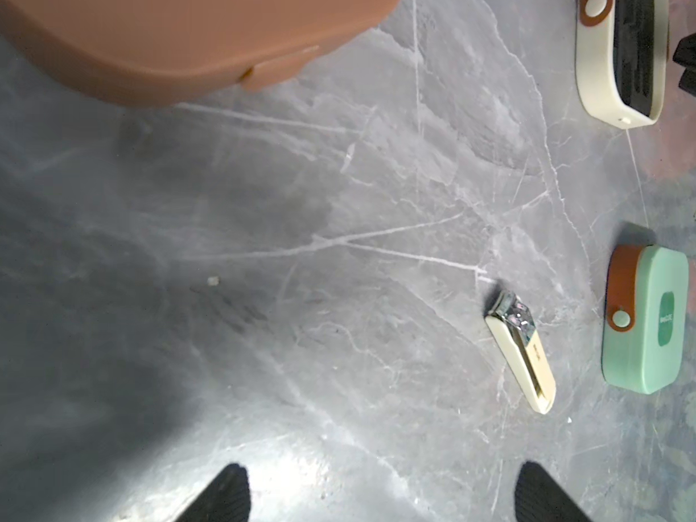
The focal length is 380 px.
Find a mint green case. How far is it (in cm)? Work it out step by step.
Position in the image: (641, 354)
Endpoints: (638, 391), (651, 245)
Apparent size = sqrt((651 - 638)^2 + (391 - 245)^2) = 147 px
Real size: about 10.3 cm
Depth = focal length * real size / apparent size = 380 * 10.3 / 147 = 26.6 cm
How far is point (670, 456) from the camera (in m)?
0.445
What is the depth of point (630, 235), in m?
0.321
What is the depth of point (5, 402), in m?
0.084
